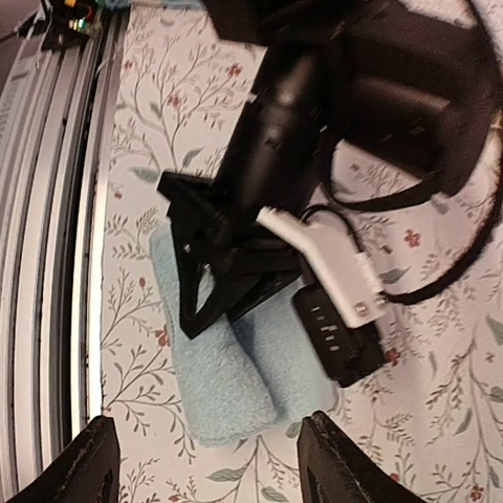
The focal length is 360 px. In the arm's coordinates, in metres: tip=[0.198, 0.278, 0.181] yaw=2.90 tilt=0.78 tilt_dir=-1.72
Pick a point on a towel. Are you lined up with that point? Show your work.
Towel: at (249, 374)
Spot straight below the gripper: (227, 396)
Error right in the picture ≈ 0.014 m
Error up in the picture ≈ 0.014 m
Picture right, in the arm's axes = (cos(yaw), sin(yaw)) = (cos(2.90), sin(2.90)) = (-0.971, 0.239)
Picture up, in the arm's axes = (-sin(yaw), cos(yaw)) = (-0.239, -0.971)
Move = error right × picture right + error up × picture up = 0.014 × (-0.971, 0.239) + 0.014 × (-0.239, -0.971) = (-0.017, -0.010) m
Target = tip + move = (0.198, 0.278) + (-0.017, -0.010) = (0.181, 0.268) m
Distance to move = √((-0.017)² + (-0.010)²) = 0.01972 m
Lined up (within 0.02 m)? 0.01972 < 0.02, so yes
